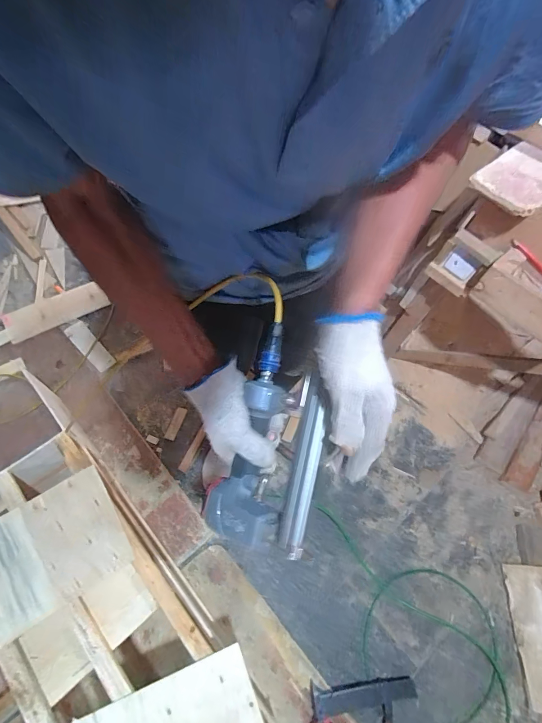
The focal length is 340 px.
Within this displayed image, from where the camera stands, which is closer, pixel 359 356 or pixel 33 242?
pixel 359 356

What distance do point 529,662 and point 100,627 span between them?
3.768 feet

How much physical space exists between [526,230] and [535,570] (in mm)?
976

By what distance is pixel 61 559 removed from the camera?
689 mm

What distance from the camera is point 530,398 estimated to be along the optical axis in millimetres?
1312

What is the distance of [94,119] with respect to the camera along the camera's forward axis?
0.705 ft

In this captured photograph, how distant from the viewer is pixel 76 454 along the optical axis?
82.3 centimetres

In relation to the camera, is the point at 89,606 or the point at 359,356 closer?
the point at 359,356

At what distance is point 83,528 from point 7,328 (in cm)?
97.9

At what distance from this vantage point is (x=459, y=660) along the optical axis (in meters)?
0.915

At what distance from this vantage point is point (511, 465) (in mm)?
1219

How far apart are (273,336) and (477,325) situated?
1238 millimetres

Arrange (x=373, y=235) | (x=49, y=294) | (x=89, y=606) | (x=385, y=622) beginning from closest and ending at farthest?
1. (x=373, y=235)
2. (x=89, y=606)
3. (x=385, y=622)
4. (x=49, y=294)

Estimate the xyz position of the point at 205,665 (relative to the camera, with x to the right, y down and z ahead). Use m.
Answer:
(-0.134, 0.618, 0.622)

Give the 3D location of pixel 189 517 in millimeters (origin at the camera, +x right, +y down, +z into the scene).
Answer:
(-269, 512, 1042)

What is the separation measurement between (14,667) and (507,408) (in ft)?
5.326

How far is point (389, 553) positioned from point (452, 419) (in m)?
0.558

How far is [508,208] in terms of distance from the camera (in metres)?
0.756

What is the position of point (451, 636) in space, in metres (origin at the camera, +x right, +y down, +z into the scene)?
(0.526, 0.810, 0.948)

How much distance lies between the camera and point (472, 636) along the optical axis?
3.123ft

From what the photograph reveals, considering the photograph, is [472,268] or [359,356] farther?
[472,268]

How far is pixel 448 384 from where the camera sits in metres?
1.369

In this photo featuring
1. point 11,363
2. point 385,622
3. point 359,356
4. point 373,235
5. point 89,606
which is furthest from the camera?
point 11,363
